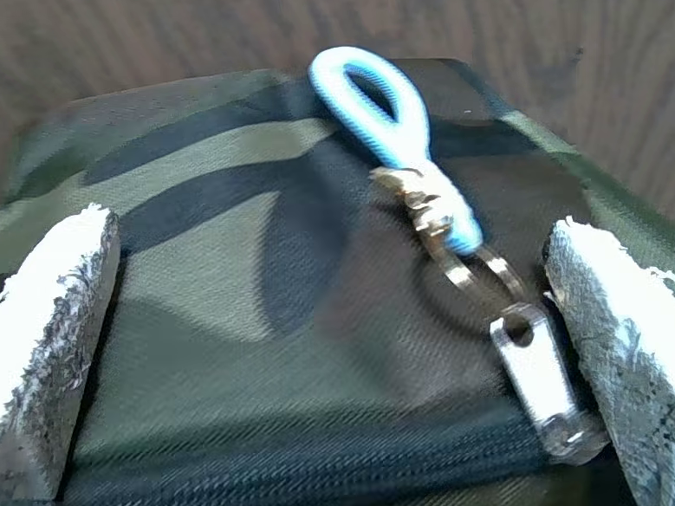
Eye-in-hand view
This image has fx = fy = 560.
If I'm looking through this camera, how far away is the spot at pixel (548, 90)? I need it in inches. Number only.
10.2

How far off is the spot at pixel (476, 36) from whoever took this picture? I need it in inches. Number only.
9.3

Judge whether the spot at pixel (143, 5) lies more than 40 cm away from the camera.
no

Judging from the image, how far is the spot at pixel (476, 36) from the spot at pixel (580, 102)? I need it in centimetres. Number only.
6.5

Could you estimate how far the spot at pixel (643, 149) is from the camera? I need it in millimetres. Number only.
293

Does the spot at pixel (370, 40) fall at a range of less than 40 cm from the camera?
yes

